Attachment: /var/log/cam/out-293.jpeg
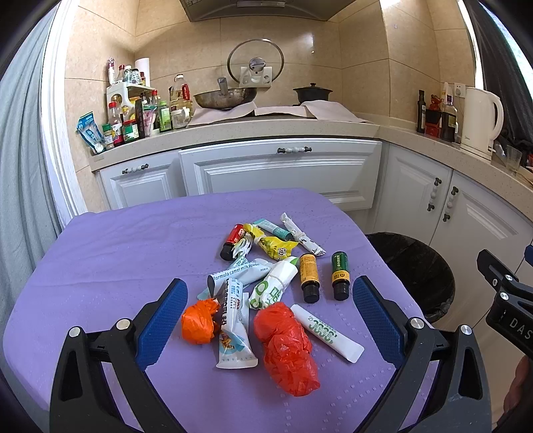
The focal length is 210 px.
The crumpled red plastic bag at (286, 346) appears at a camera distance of 142 mm.
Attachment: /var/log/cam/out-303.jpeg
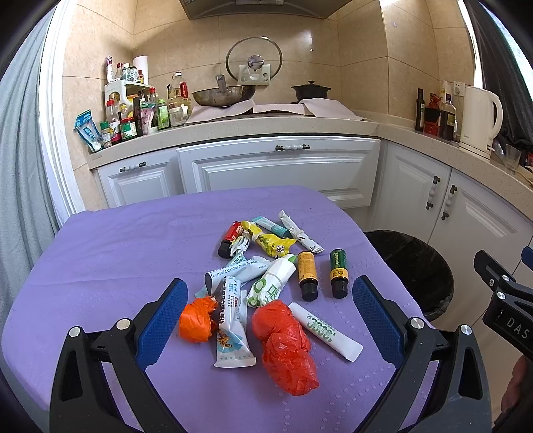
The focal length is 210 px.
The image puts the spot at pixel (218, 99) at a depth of 739 mm.
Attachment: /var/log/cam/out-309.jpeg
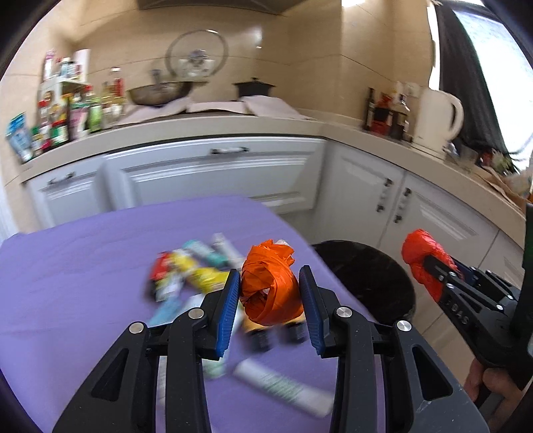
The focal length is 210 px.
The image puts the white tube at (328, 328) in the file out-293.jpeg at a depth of 189 mm.
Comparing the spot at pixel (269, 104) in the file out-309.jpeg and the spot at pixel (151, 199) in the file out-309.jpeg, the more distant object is the spot at pixel (269, 104) in the file out-309.jpeg.
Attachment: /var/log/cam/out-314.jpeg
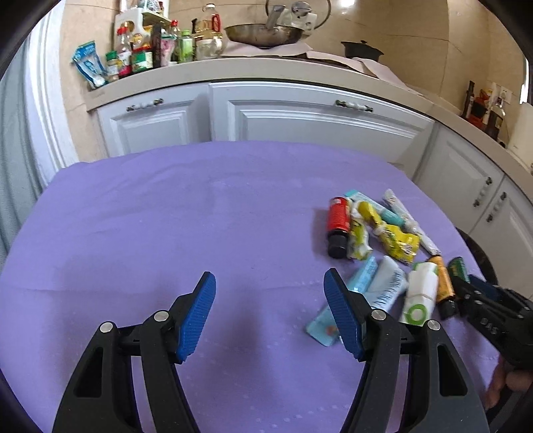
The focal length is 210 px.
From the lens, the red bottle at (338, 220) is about 196 mm away.
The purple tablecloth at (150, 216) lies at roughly 210 mm from the camera.
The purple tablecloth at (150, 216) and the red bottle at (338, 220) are 209 mm apart.
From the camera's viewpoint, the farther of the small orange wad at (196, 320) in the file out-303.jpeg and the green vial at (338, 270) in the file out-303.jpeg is the green vial.
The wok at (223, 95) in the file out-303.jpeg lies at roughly 722 mm from the camera.
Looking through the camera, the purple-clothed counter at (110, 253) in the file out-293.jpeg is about 315 mm away.
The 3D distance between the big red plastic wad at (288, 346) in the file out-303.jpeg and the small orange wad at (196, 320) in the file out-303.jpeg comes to 91 mm.
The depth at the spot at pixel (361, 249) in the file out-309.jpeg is 474 mm.
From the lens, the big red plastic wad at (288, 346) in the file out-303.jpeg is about 139 mm away.
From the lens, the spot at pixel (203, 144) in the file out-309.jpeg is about 544 mm away.
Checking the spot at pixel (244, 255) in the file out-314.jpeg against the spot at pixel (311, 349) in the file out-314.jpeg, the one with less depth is the spot at pixel (311, 349) in the file out-314.jpeg.
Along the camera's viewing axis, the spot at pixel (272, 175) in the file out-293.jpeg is 705 mm out.
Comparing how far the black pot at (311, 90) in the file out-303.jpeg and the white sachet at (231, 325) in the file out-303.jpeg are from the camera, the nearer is the white sachet.
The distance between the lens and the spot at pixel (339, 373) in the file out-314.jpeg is 111 mm.
